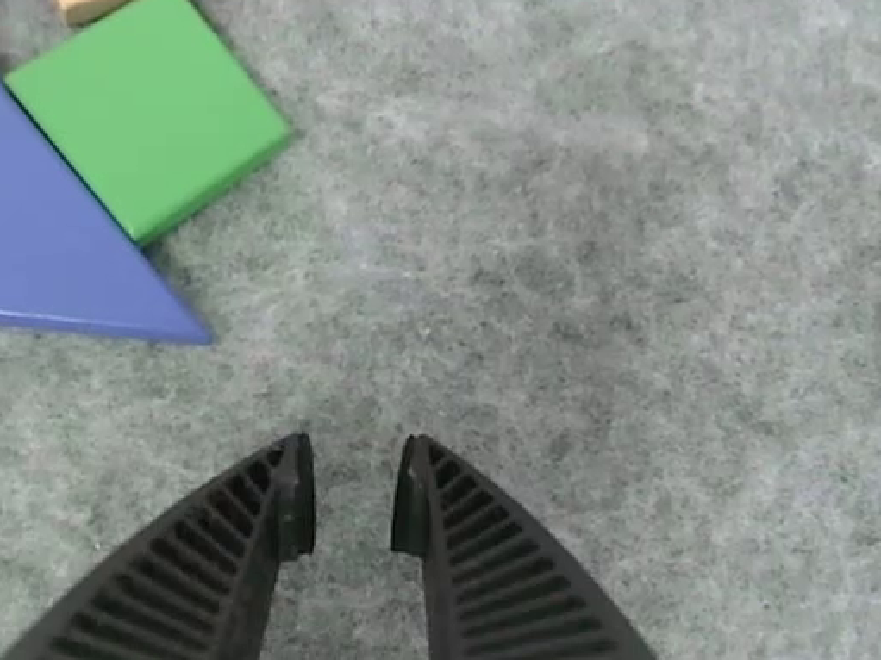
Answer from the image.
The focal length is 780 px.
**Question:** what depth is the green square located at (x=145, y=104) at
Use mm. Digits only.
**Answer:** 137

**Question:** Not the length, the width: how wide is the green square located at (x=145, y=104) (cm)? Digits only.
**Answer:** 3.5

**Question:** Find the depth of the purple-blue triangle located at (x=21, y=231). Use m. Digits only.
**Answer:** 0.128

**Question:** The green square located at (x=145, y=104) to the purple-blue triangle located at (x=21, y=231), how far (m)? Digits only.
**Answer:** 0.031

